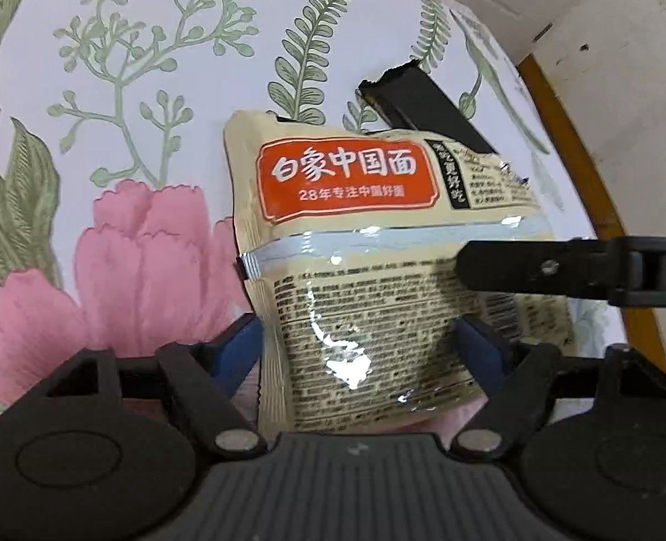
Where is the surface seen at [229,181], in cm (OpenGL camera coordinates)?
(-4.8, 4.0, -18.2)

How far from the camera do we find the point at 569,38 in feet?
4.00

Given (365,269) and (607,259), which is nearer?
(607,259)

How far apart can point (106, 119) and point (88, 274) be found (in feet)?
0.25

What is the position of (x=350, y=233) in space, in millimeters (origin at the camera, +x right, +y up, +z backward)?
(7, 14, -157)

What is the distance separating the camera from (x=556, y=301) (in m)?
0.17

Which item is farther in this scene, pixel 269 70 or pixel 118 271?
pixel 269 70

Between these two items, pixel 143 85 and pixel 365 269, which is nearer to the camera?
pixel 365 269

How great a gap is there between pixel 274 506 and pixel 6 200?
15.9 cm

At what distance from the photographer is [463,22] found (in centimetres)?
37.5

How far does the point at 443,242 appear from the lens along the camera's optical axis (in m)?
0.17

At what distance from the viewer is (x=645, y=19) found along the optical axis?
919 mm

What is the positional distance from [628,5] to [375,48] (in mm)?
1453

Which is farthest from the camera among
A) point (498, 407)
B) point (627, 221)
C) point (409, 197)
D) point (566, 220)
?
point (627, 221)

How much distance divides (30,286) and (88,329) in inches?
1.15

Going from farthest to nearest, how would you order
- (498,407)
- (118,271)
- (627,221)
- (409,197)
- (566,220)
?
(627,221)
(566,220)
(409,197)
(118,271)
(498,407)

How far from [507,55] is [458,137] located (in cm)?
153.3

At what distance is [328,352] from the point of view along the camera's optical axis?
0.14m

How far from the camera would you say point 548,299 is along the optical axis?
0.17 meters

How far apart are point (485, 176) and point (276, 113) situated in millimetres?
113

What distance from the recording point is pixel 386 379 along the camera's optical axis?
14.6 cm

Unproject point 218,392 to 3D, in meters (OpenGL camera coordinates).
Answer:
(-0.024, -0.026, -0.081)

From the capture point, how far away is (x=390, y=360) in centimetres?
14.8
